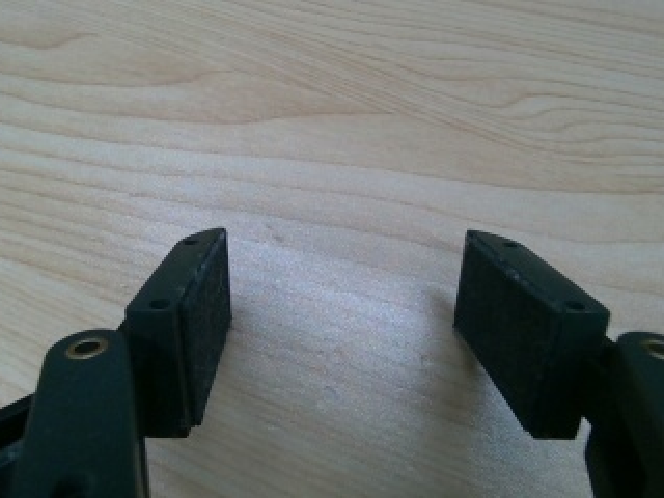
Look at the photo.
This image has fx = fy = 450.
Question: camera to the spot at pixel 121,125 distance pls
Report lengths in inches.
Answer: 5.2in.

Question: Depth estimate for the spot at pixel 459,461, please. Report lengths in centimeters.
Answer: 9.4cm.

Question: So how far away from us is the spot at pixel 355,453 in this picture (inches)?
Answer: 3.7in.

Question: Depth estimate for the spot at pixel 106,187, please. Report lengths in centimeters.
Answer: 12.2cm.

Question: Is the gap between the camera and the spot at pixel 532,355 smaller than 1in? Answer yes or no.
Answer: No.

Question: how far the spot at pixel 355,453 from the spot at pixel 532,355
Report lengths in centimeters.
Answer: 4.2cm.

